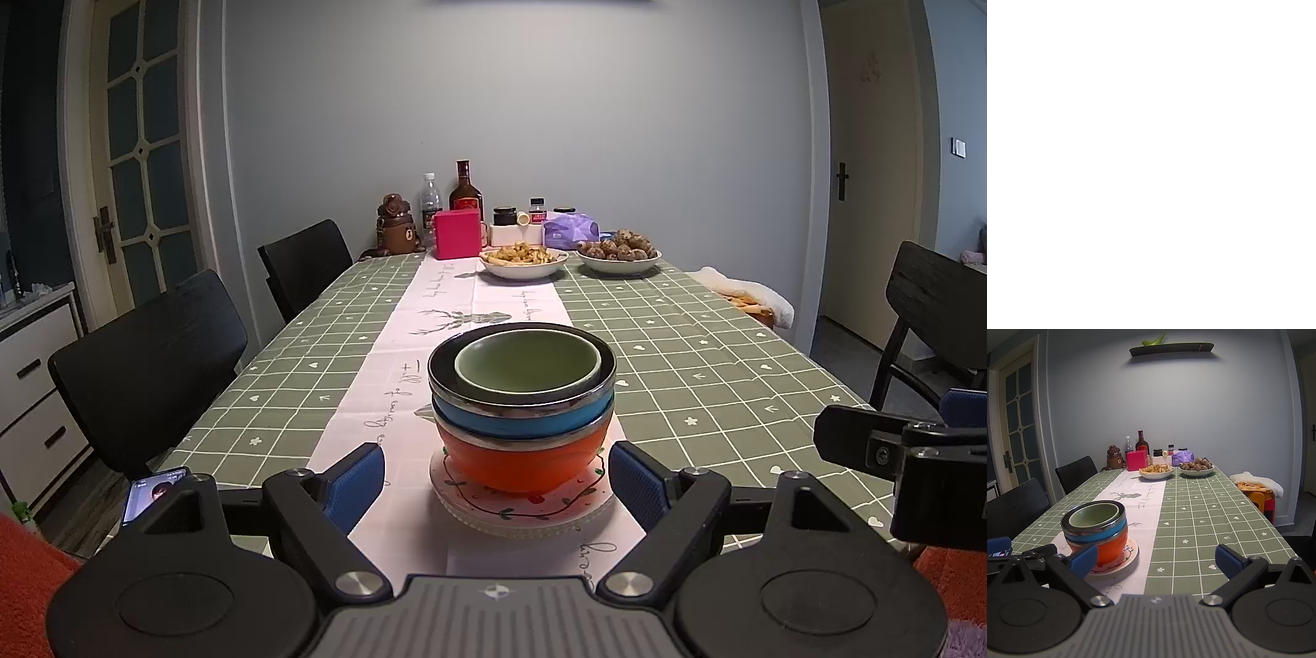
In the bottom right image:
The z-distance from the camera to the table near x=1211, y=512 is 56 cm.
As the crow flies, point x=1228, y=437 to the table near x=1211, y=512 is 99 cm.
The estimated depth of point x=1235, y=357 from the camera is 110 cm.
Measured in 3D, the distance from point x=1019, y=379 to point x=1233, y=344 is 205 cm.
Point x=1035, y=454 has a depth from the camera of 164 cm.
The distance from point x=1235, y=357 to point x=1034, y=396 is 170 cm.
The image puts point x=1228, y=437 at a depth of 132 cm.
